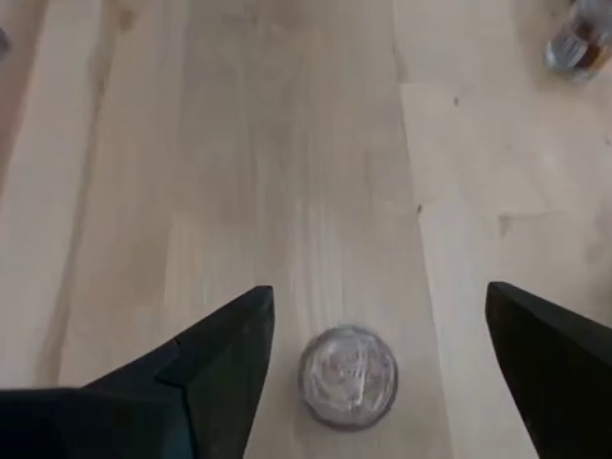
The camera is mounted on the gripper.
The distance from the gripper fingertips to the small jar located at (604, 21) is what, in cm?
25.4 centimetres
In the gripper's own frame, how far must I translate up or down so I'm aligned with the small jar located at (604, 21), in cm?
up by 8.8 centimetres
